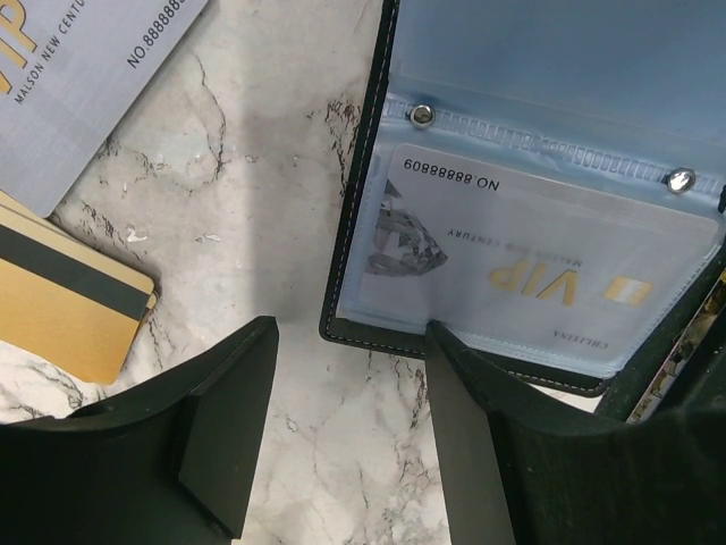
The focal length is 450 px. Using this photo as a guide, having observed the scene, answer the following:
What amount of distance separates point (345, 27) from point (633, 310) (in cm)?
11.3

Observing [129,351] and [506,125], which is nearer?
[506,125]

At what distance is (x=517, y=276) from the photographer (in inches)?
5.11

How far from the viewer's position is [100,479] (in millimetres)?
54

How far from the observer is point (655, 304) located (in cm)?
12.8

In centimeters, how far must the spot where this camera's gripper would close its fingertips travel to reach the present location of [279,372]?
3.6

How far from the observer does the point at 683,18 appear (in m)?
0.098

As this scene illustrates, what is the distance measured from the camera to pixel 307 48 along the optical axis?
115mm

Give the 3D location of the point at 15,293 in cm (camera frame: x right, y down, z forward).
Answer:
(-11.9, 0.5, 14.9)

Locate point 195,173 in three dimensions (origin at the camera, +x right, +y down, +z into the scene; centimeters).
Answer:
(-5.1, -3.1, 13.2)

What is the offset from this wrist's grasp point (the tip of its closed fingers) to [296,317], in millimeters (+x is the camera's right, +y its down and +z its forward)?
(-18, -5, 6)

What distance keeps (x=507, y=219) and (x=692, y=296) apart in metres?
0.095

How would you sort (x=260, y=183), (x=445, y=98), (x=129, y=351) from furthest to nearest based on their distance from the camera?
(x=129, y=351), (x=260, y=183), (x=445, y=98)

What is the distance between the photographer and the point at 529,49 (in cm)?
10.2

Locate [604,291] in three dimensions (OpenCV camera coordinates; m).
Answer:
(0.069, 0.004, 0.129)

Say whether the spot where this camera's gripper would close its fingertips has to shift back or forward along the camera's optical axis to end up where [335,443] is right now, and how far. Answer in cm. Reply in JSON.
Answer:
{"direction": "forward", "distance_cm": 3.6}

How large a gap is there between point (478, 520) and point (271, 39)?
0.393 ft

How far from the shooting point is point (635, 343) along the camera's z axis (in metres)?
0.136

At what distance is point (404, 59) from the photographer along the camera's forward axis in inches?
4.17

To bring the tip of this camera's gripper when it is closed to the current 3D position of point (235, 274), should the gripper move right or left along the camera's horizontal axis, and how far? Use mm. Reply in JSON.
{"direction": "left", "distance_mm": 37}

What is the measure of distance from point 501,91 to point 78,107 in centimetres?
11.2

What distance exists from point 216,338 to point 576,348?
0.406 feet

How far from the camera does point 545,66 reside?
0.341ft

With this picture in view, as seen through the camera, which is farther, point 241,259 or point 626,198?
point 241,259

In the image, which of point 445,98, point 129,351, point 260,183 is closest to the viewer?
point 445,98

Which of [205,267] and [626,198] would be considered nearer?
[626,198]

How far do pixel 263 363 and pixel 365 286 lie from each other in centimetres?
3.9
